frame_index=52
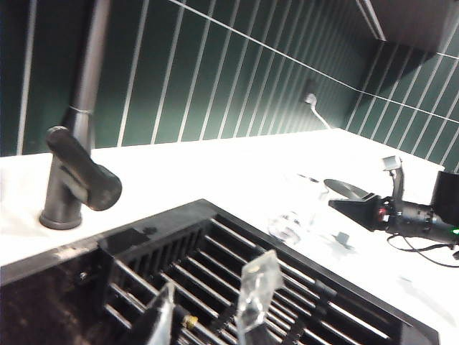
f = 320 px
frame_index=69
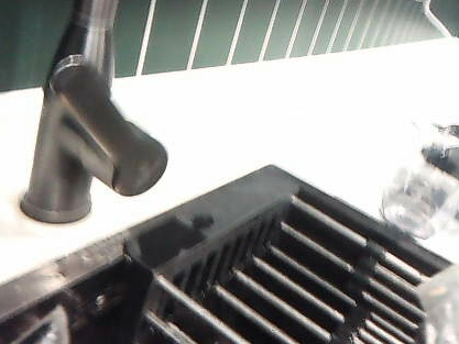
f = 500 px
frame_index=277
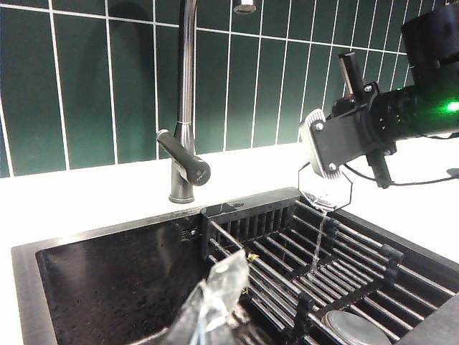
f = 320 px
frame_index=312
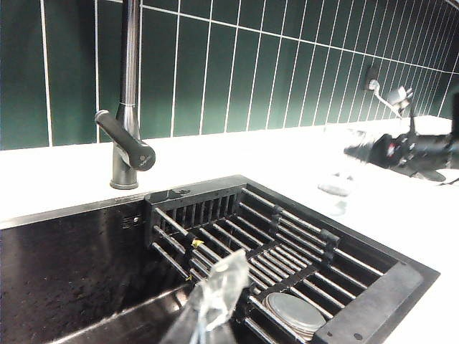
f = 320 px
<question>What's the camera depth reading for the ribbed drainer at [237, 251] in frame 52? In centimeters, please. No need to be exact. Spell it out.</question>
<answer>Fifty-one centimetres.</answer>
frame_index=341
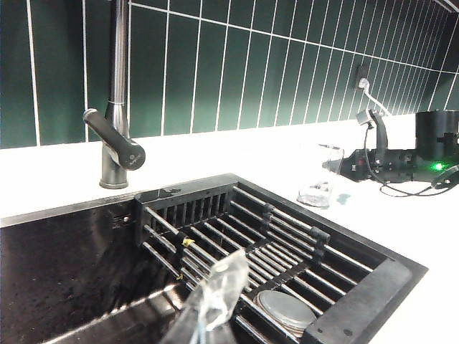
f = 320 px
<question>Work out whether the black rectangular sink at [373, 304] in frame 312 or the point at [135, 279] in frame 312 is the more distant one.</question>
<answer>The point at [135, 279] in frame 312.</answer>
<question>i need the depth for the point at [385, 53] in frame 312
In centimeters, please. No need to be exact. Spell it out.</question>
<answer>One hundred twenty-two centimetres.</answer>
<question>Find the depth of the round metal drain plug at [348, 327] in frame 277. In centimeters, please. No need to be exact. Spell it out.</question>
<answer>Thirty-nine centimetres.</answer>
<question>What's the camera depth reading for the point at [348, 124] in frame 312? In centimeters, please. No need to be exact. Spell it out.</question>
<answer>One hundred twenty centimetres.</answer>
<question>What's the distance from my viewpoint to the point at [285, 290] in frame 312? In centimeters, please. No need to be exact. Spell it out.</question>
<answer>Forty-six centimetres.</answer>
